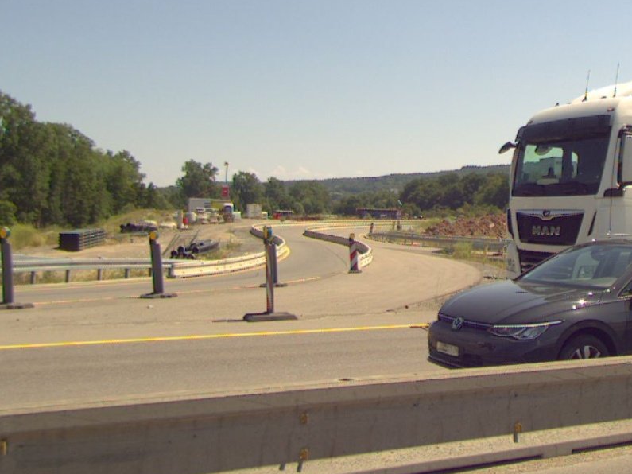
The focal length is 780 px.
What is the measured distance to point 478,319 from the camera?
6.93 metres

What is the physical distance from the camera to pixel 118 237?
56.7 m

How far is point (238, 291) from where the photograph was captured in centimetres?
1862

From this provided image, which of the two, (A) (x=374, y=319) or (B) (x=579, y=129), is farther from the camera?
(A) (x=374, y=319)

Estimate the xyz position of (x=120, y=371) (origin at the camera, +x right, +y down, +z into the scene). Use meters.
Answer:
(-1.87, 1.26, 8.06)

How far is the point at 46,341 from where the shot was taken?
10.2 meters

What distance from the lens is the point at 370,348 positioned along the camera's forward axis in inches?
373

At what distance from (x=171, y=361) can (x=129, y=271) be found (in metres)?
20.2

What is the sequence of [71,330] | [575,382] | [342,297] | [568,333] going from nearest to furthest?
[575,382]
[568,333]
[71,330]
[342,297]

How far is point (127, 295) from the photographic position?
17.8 m

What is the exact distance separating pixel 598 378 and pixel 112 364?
5.12 metres

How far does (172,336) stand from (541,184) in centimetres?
583

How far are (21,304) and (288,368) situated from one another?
8780 mm

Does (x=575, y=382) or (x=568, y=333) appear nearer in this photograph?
(x=575, y=382)

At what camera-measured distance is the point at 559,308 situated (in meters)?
6.57

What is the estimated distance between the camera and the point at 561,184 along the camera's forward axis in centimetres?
1132

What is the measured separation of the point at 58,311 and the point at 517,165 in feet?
26.3

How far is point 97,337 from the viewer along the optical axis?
10378mm

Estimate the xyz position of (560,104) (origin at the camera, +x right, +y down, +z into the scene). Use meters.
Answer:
(3.87, -2.02, 11.98)

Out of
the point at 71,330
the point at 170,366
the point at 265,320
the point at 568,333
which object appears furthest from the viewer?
the point at 265,320

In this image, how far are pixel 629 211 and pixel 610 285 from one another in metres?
4.15

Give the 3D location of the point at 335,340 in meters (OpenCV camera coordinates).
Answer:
(0.27, 1.27, 10.04)

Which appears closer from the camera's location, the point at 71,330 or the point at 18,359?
the point at 18,359
